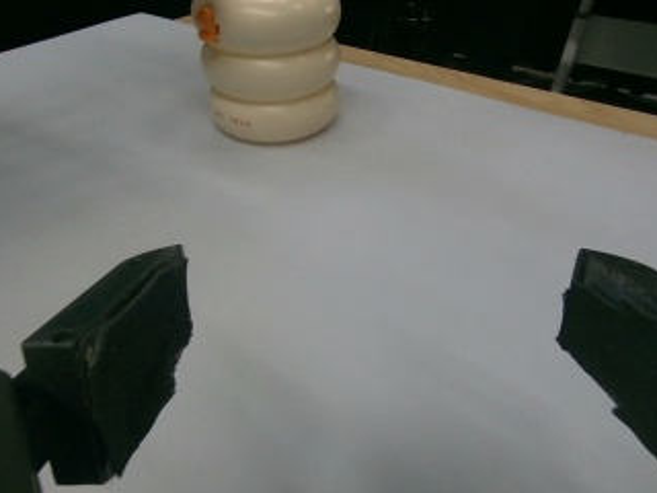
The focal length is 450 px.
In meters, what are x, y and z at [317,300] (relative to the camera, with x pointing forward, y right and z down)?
(0.222, -0.006, 0.027)

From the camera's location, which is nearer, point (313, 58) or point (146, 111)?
point (313, 58)

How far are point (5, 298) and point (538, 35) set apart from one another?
1.78m

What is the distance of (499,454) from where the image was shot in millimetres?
166

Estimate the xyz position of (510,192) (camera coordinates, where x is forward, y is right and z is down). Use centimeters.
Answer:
(28.9, 11.8, -3.5)

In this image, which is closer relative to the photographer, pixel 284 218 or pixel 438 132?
pixel 284 218

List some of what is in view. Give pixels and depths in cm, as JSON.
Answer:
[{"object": "holder", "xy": [274, 70], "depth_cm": 29.5}]

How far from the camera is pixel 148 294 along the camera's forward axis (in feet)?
0.24

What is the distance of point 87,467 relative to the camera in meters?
0.06

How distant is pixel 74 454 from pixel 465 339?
0.17m

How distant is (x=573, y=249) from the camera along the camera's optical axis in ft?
0.81

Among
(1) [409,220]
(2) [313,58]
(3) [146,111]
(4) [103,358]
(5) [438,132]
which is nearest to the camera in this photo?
(4) [103,358]

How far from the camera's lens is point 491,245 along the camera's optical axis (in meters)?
0.25

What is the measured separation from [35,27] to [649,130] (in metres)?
0.74

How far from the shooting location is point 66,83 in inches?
16.85

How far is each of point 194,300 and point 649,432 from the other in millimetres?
193

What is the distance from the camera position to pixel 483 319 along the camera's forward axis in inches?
8.37

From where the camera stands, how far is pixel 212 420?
178mm
